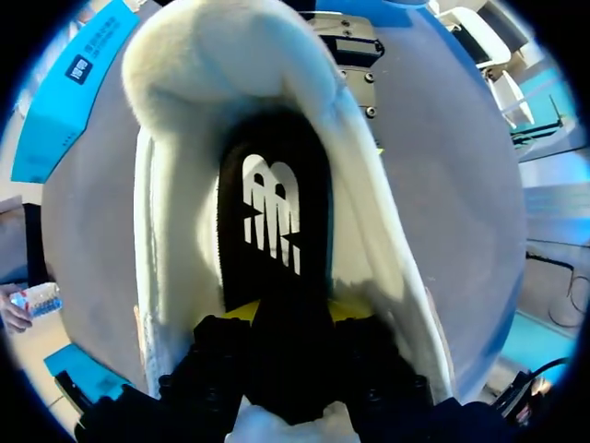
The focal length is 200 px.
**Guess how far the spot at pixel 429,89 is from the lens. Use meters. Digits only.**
0.126

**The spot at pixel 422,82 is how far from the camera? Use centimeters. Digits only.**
12.6

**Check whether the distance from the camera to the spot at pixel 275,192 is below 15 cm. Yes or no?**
Yes.

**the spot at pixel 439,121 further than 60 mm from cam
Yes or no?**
Yes.

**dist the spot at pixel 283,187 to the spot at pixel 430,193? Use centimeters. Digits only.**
12.4

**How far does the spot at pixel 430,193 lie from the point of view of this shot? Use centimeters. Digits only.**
12.9

